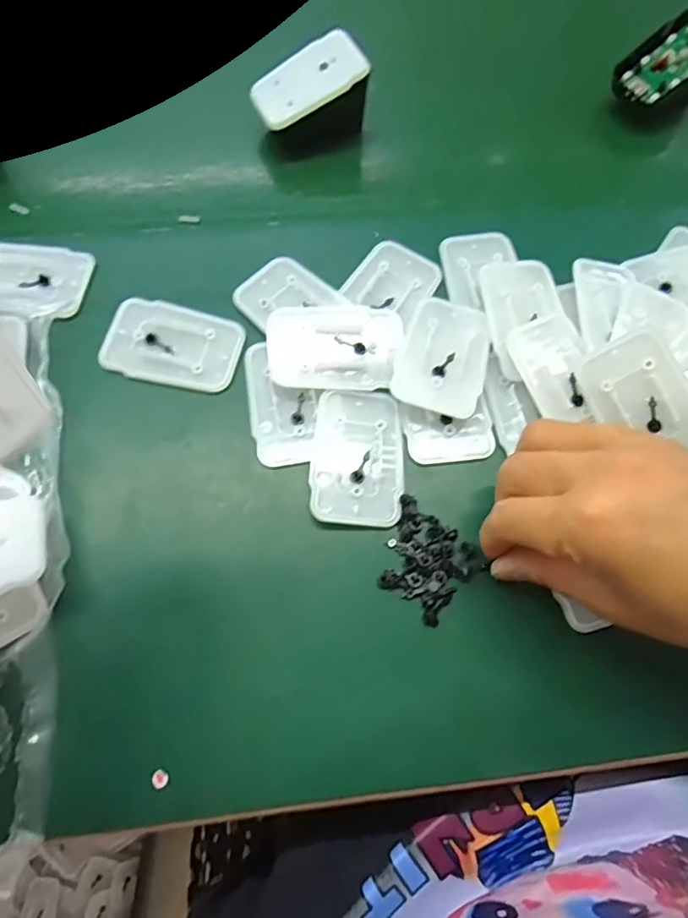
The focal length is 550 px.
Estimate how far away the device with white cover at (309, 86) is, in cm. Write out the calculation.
Edge pixels: (264, 126), (370, 65)
True size ≈ 7.6 cm
Apparent size = √((370 - 264)² + (126 - 65)²) = 122 px
Distance = focal length · true size / apparent size = 550 · 7.6 / 122 = 34.3 cm
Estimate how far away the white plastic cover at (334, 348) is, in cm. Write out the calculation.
Edge pixels: (266, 338), (401, 343)
True size ≈ 7.0 cm
Apparent size = √((401 - 266)² + (343 - 338)²) = 135 px
Distance = focal length · true size / apparent size = 550 · 7.0 / 135 = 28.5 cm
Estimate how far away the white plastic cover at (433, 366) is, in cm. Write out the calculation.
Edge pixels: (460, 305), (429, 411)
True size ≈ 5.7 cm
Apparent size = √((460 - 429)² + (411 - 305)²) = 110 px
Distance = focal length · true size / apparent size = 550 · 5.7 / 110 = 28.5 cm
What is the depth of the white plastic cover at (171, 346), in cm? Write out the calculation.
Edge pixels: (109, 329), (237, 365)
True size ≈ 7.0 cm
Apparent size = √((237 - 109)² + (365 - 329)²) = 133 px
Distance = focal length · true size / apparent size = 550 · 7.0 / 133 = 28.9 cm
